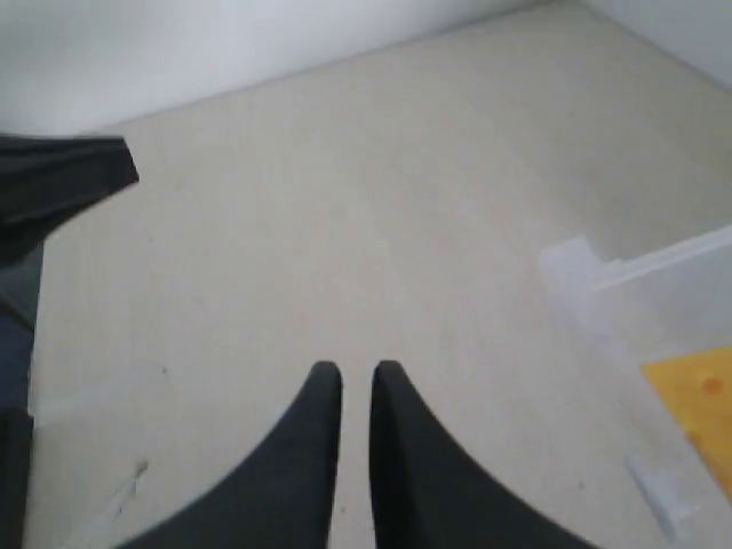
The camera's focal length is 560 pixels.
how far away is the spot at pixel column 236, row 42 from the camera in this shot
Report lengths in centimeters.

I'd estimate 68.2 centimeters.

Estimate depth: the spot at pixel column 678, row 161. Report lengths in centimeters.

Roughly 52.6 centimeters from the viewpoint.

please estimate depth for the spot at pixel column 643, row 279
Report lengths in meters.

Its depth is about 0.437 meters.

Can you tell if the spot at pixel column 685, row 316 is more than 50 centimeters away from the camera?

nope

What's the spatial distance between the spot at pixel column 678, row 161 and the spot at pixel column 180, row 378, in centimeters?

Close to 47.7 centimeters.

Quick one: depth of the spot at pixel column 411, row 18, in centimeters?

Maybe 72.4 centimeters.

